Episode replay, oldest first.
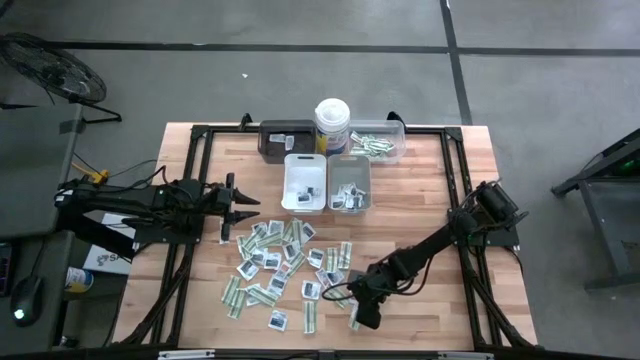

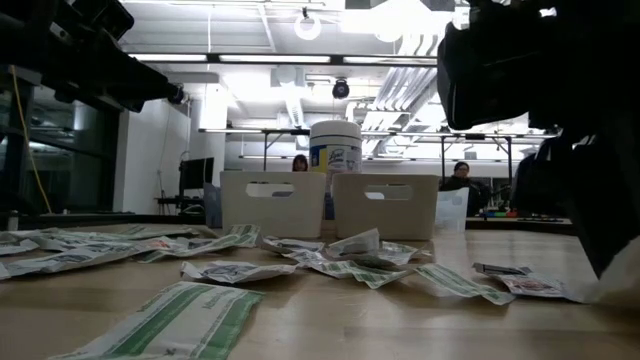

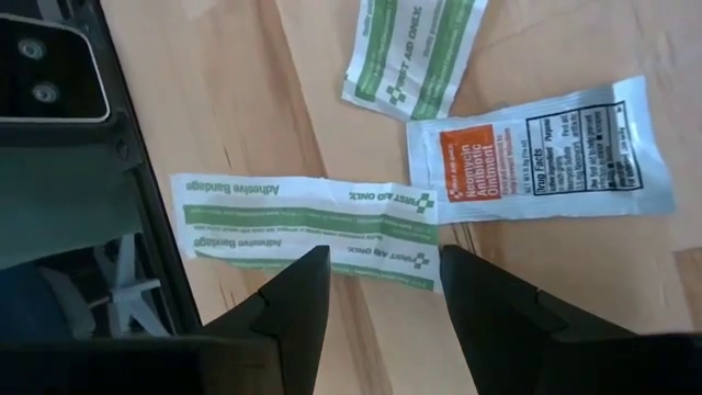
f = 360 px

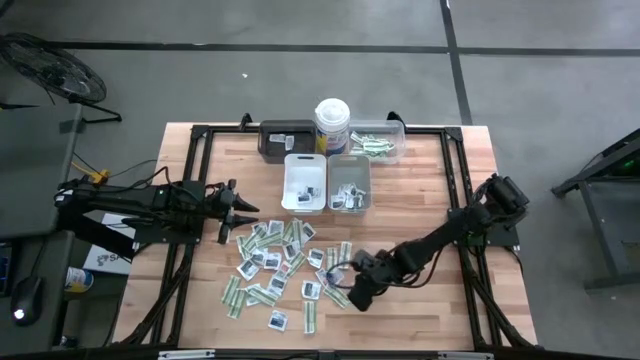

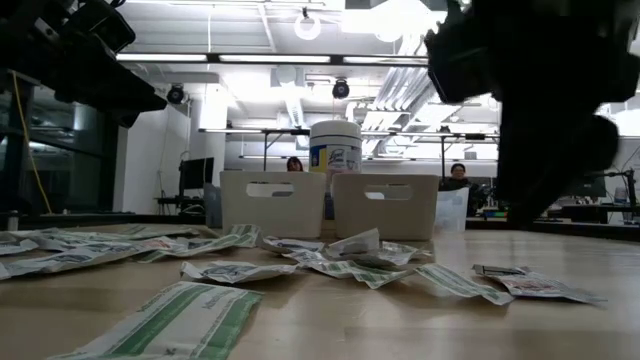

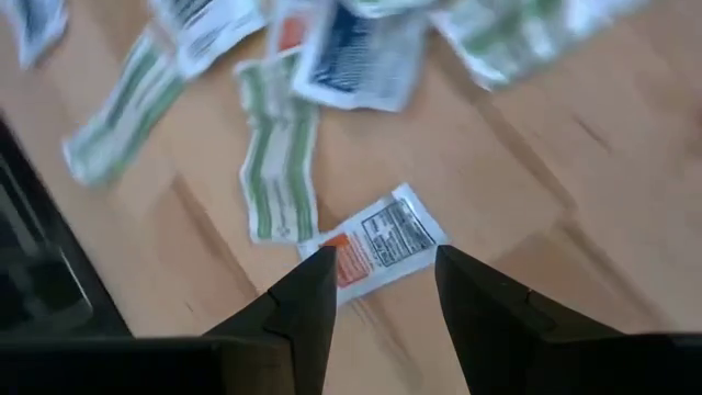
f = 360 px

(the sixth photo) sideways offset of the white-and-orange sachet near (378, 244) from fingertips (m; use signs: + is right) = -0.002
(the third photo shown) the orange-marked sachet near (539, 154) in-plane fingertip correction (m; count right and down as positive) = [+0.037, -0.034]
